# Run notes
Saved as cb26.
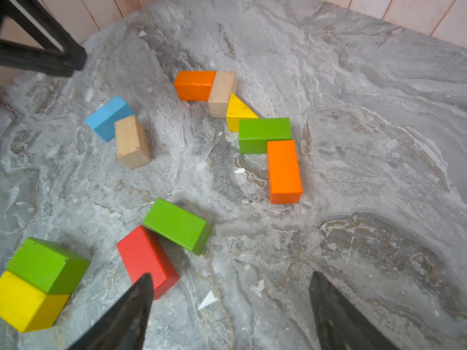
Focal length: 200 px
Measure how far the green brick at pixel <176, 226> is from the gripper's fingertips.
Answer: 4.3 inches.
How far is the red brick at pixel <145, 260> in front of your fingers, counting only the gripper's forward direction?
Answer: 2.5 inches.
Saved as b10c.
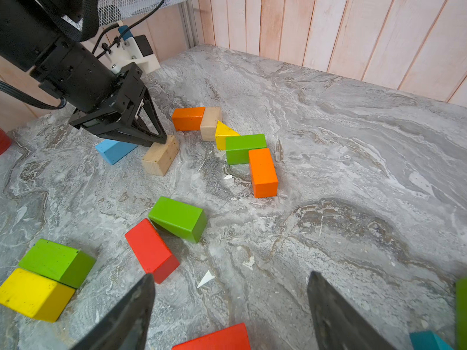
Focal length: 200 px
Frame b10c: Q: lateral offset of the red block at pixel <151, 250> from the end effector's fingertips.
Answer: Left: 3.4 inches.
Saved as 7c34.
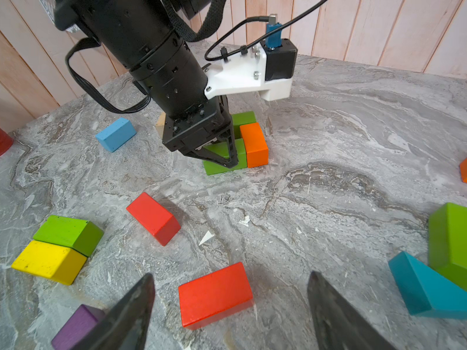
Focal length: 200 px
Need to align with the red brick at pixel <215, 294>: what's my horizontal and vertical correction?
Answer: Left: 0.6 inches, then down: 2.8 inches.
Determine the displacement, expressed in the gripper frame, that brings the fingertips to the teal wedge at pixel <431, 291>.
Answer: Right: 5.8 inches, then down: 2.0 inches, then forward: 1.3 inches.
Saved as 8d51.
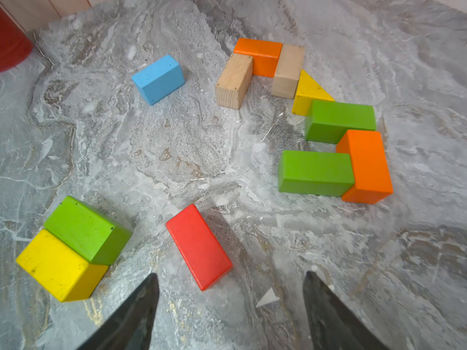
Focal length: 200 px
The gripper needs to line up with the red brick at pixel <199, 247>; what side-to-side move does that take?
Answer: Left: 1.1 inches.
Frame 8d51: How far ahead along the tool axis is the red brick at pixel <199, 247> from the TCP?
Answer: 2.0 inches.
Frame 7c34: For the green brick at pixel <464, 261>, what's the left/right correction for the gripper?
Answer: Right: 7.2 inches.
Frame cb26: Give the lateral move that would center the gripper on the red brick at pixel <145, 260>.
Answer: Left: 3.1 inches.
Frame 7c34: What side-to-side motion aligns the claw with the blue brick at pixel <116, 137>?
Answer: Left: 8.3 inches.
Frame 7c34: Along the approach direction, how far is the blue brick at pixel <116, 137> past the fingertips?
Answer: 10.7 inches.
